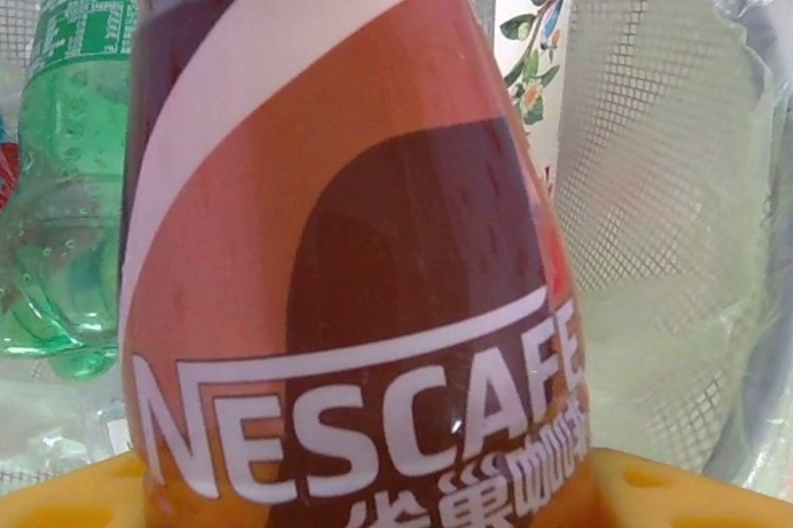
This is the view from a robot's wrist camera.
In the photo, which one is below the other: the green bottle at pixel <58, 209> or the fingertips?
the fingertips
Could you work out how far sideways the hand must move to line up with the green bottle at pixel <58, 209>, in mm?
left 78mm
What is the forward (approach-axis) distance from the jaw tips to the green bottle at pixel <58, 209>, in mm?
60mm
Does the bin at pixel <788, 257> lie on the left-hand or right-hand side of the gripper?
right
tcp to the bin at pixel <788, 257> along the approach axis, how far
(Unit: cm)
5.1cm
